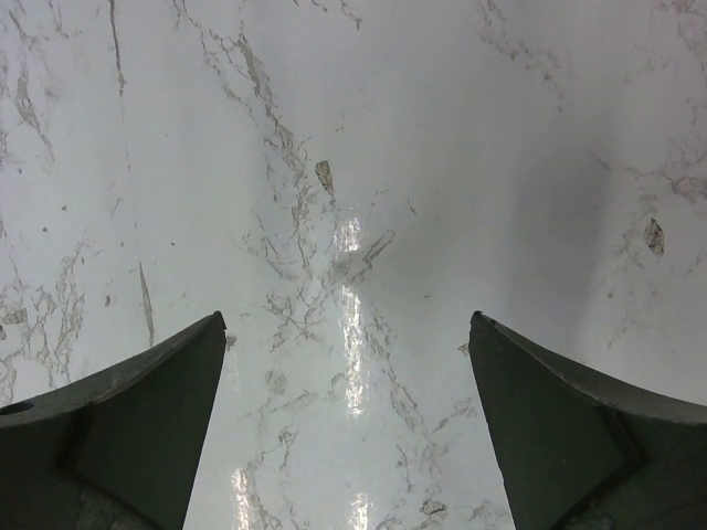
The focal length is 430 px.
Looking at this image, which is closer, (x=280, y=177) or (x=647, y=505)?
(x=647, y=505)

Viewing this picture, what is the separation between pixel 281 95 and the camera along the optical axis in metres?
0.19

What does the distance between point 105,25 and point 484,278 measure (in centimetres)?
22.1

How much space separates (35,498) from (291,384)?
15.7cm

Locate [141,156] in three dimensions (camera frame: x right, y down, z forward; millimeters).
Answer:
(-108, -57, 222)

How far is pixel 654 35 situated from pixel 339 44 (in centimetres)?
11.2

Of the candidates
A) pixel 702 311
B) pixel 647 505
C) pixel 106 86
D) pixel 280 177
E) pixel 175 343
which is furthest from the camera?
pixel 106 86

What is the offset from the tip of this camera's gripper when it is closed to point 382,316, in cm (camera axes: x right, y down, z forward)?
(1.6, 0.2, 4.4)

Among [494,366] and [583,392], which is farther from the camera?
[494,366]

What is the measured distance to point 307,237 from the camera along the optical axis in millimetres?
198

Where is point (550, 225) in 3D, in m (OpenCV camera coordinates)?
(0.075, -0.015, 0.163)

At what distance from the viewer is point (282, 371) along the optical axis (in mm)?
217

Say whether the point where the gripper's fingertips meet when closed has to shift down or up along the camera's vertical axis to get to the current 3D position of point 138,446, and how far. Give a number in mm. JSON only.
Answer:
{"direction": "down", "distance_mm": 17}

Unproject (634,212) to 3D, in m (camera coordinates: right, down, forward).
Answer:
(0.101, -0.019, 0.152)

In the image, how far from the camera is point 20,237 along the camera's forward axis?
266 millimetres

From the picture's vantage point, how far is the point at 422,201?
0.18 meters

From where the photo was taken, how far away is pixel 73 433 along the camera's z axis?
0.07 metres

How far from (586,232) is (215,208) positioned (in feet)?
0.54

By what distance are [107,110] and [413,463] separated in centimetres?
23.5

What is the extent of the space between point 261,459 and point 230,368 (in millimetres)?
53

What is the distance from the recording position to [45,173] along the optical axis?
0.812 ft

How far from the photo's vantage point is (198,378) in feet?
0.41

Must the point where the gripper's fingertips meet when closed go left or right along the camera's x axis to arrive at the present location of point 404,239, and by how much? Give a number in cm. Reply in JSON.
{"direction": "right", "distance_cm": 2.5}

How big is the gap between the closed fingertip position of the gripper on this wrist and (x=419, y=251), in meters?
0.05

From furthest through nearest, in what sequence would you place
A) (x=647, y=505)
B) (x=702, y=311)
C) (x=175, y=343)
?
1. (x=702, y=311)
2. (x=175, y=343)
3. (x=647, y=505)

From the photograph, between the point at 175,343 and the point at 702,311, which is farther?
the point at 702,311

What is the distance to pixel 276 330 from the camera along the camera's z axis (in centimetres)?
21.4
